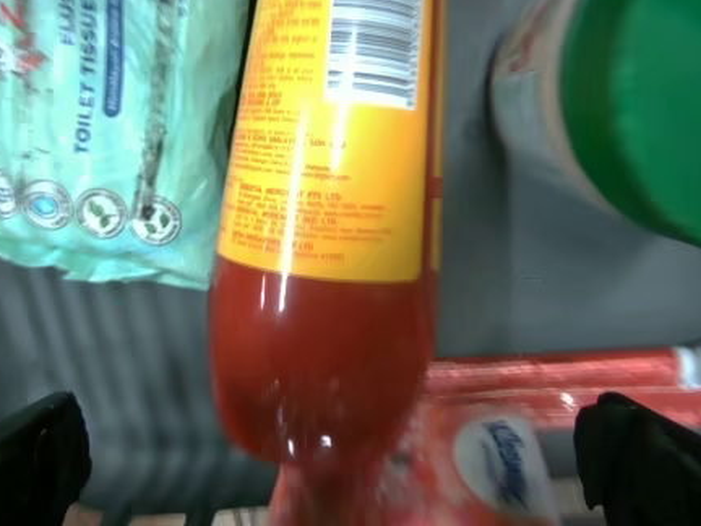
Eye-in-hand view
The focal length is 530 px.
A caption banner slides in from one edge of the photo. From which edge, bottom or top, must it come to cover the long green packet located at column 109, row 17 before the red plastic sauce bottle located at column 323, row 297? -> top
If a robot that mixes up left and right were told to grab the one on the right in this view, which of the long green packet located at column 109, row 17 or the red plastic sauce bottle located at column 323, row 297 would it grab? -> the long green packet
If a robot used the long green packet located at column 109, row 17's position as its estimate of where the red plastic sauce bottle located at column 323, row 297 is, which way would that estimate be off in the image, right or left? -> left
